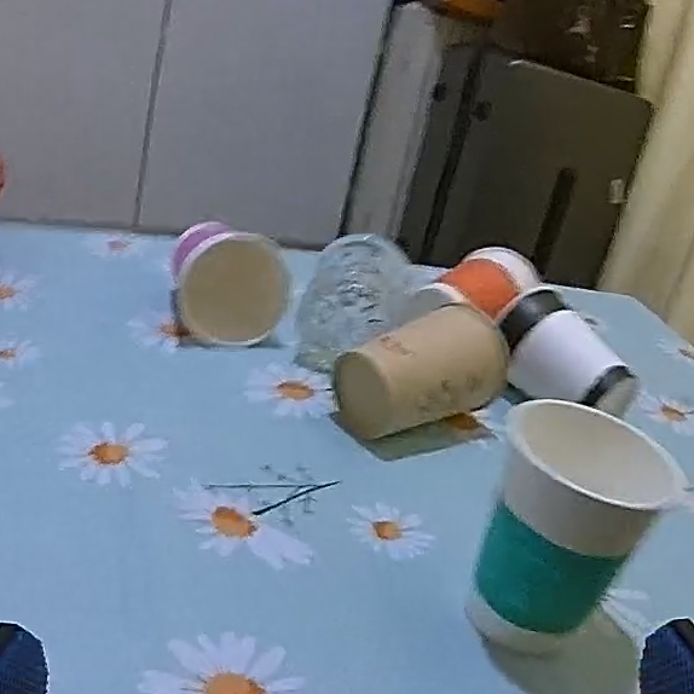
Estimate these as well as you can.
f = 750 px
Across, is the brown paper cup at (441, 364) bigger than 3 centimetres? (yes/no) yes
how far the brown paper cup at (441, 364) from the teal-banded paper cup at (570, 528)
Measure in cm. 17.2
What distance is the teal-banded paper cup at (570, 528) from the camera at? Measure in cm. 26.7
